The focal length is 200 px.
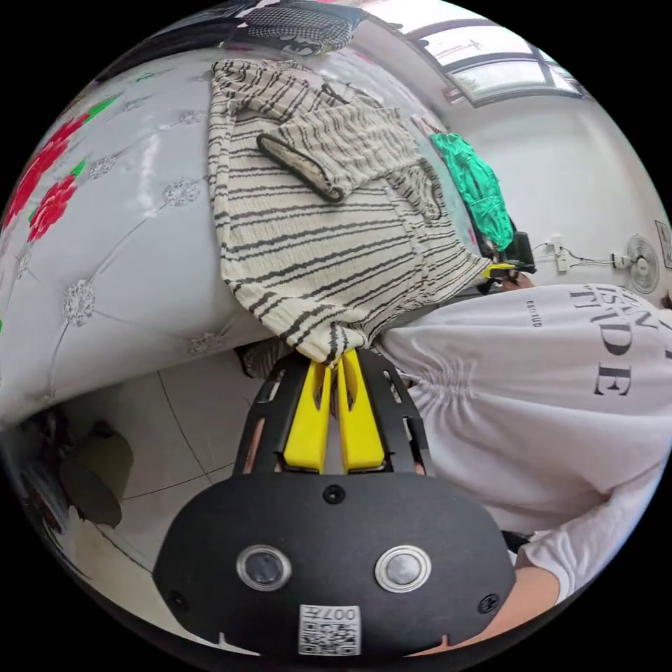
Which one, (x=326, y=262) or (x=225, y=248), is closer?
(x=225, y=248)

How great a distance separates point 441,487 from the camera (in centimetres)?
4.6

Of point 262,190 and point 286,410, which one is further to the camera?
point 262,190

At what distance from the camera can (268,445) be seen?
63 mm

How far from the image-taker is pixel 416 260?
1.035 feet

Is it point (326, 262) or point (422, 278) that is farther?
point (422, 278)

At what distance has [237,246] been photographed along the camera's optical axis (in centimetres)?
14.3

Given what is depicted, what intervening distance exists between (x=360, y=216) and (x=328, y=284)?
0.391 ft

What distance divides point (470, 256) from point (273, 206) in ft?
2.040

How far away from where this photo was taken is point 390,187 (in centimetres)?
29.6

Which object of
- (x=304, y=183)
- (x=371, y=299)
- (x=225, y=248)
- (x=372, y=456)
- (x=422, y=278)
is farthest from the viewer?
(x=422, y=278)

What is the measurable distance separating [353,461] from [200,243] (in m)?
0.181

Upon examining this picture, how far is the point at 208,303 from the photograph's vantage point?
13.6 centimetres

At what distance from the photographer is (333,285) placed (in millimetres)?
212

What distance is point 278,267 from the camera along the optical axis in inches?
6.65

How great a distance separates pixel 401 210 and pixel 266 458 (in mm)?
392

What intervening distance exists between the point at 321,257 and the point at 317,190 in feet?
0.303

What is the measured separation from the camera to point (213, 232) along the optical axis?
0.423ft

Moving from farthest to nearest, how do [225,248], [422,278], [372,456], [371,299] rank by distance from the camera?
[422,278]
[371,299]
[225,248]
[372,456]

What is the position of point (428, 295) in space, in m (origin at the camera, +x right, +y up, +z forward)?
(0.180, 0.097, 0.375)

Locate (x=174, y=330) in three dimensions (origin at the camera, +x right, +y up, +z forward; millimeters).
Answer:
(-132, 10, 125)

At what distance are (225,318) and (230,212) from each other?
9.5cm

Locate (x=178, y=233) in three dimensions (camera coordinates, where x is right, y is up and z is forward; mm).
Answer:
(-131, 88, 113)
